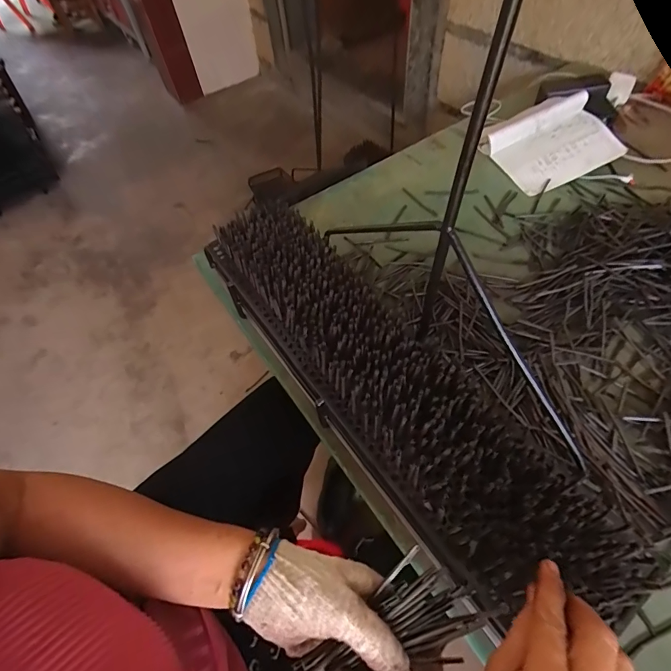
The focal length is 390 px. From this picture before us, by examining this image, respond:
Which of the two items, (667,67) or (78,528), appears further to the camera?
(667,67)

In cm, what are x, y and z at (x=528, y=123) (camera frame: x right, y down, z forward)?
(38.1, -42.0, 76.0)

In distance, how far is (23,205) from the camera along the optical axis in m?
1.889

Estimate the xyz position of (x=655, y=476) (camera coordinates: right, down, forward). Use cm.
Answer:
(35.5, 15.6, 42.7)

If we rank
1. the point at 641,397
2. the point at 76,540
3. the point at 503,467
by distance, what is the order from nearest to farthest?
the point at 76,540, the point at 503,467, the point at 641,397

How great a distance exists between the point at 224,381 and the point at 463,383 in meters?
0.995

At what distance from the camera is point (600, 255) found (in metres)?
0.597

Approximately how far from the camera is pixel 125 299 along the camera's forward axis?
1533 mm

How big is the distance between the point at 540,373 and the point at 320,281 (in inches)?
11.77

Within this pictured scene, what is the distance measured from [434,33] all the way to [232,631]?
1.720m

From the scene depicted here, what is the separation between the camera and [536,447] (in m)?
0.346

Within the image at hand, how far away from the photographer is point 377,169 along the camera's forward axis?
78.6 centimetres

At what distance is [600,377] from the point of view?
50.3 centimetres

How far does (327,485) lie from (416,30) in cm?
154.9

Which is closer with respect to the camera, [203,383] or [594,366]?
[594,366]

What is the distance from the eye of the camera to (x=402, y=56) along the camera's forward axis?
1459 mm

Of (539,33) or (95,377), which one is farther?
(95,377)

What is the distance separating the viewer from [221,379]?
4.126ft

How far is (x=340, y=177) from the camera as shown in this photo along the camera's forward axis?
0.792 meters

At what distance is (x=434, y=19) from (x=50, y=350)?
72.19 inches

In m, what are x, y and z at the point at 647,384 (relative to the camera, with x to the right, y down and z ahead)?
(0.401, 0.063, 0.494)

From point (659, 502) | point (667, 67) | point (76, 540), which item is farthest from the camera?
point (667, 67)

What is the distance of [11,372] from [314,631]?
1.563m
